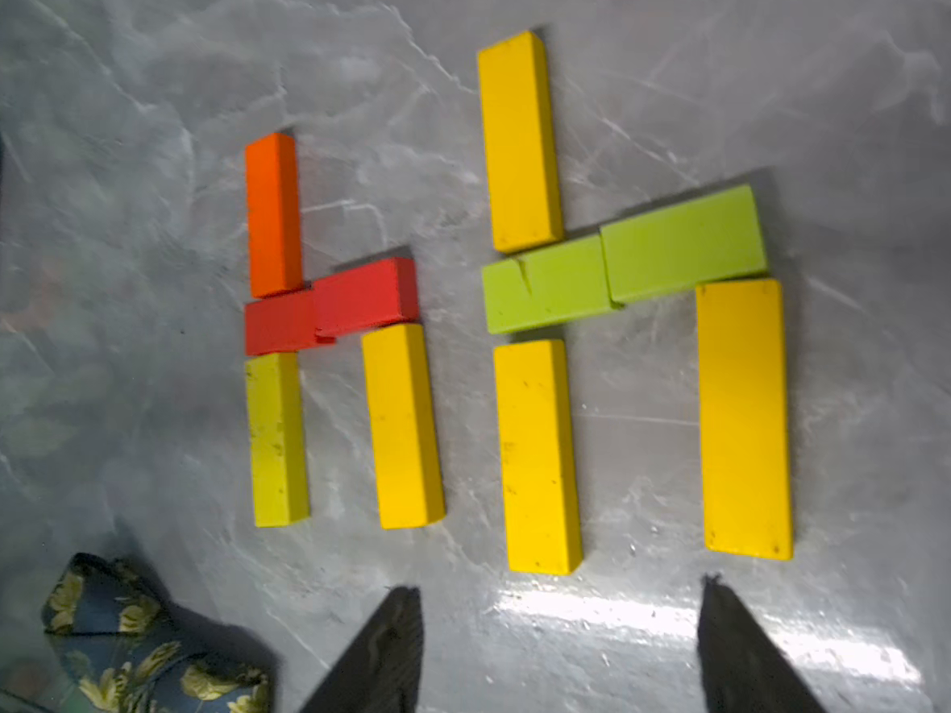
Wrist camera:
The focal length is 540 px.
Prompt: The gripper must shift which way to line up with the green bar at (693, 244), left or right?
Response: Hmm, right.

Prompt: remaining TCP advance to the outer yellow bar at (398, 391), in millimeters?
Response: About 156 mm, forward only.

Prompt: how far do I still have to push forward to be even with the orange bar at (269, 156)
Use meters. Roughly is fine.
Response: Approx. 0.26 m.

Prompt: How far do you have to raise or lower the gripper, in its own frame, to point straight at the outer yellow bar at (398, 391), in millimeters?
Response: It's 64 mm down.

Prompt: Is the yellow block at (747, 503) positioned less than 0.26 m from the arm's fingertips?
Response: Yep

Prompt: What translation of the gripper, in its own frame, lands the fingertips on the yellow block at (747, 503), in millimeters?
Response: You'd move 71 mm right, 55 mm down and 81 mm forward.

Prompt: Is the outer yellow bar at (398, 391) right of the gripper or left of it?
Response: From what I can see, left.

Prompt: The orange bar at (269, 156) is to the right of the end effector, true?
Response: Nope

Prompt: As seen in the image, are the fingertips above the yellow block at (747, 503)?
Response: Nope.

